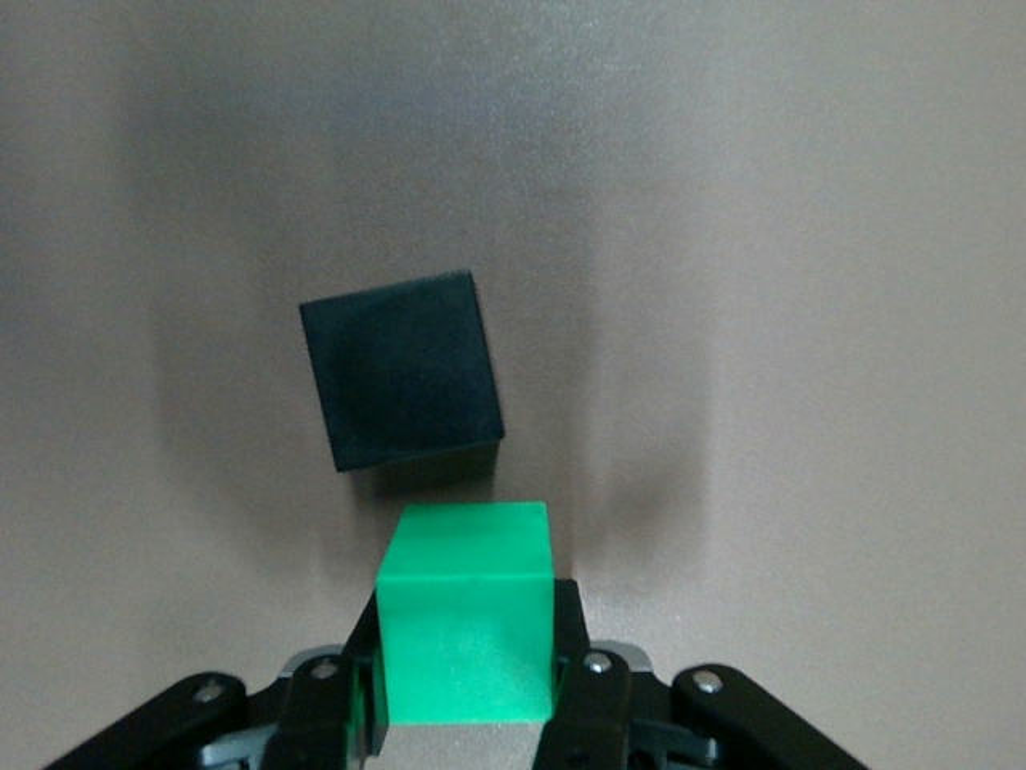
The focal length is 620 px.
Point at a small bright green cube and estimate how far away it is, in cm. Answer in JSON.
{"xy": [467, 631], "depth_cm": 12.0}
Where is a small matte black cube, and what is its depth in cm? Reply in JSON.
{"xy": [403, 366], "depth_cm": 12.4}
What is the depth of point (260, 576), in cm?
16.3
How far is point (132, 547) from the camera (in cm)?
16.2
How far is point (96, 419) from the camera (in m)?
0.16
